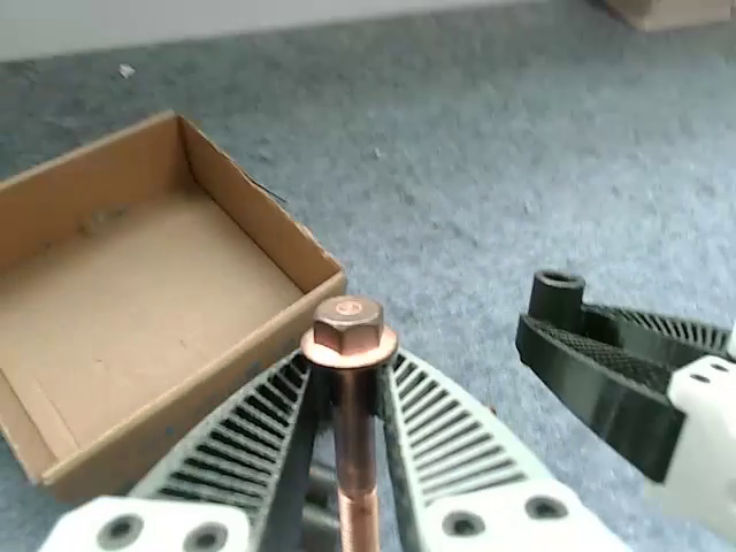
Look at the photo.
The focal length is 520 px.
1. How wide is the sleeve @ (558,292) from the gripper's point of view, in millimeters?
19 millimeters
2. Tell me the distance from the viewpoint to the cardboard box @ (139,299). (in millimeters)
294 millimeters
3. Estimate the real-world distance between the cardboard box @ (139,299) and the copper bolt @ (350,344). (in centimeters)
21.6 centimeters
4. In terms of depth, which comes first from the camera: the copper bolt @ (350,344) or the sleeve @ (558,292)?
The copper bolt
